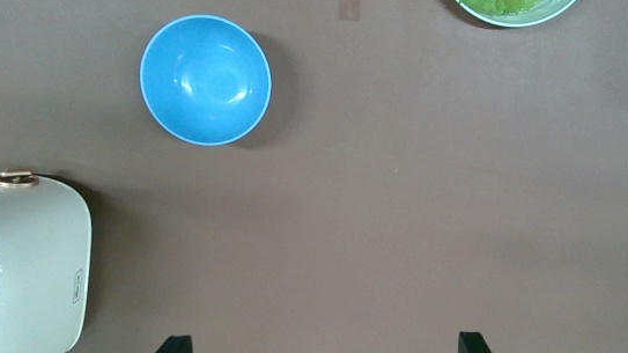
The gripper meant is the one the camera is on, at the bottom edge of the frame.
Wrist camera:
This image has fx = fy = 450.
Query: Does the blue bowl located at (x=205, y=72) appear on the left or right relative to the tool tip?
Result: Left
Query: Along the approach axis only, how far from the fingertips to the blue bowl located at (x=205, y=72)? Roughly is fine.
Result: About 0.36 m
